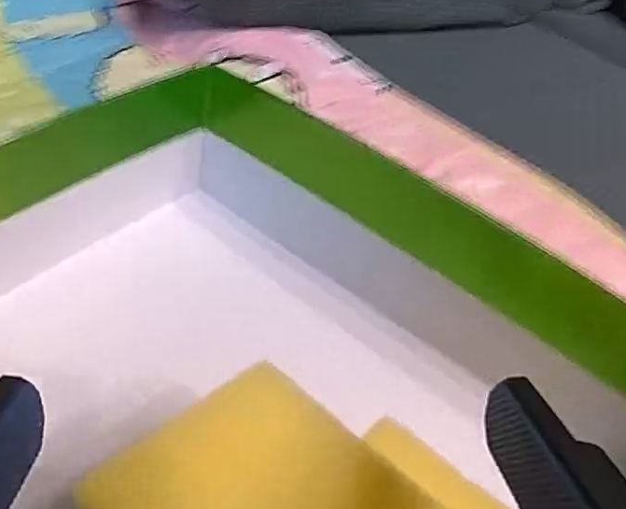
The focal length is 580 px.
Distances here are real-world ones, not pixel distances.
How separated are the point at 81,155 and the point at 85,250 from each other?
0.139 feet

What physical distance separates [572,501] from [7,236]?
203 mm

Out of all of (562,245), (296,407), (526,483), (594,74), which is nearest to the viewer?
(526,483)

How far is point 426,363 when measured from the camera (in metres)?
0.23

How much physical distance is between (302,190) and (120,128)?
8.3 cm

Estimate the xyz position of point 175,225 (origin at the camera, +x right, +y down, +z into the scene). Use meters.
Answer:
(-0.062, -0.013, 0.255)

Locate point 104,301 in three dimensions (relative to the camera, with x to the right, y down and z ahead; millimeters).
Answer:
(-82, 19, 216)

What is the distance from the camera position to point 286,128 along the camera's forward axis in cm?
24.5

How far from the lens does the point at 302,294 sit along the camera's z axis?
240 mm

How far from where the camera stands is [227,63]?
45.1 cm

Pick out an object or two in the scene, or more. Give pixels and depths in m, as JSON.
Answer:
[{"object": "open green box", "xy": [408, 194], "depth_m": 0.223}]

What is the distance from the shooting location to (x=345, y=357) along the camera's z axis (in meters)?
0.22

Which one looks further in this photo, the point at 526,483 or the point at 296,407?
the point at 296,407

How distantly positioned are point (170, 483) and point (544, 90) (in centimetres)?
56.6

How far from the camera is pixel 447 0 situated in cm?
60.2

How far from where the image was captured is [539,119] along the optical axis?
0.49 metres

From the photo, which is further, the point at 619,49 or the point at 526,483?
the point at 619,49

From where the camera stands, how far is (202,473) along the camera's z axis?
5.25 inches
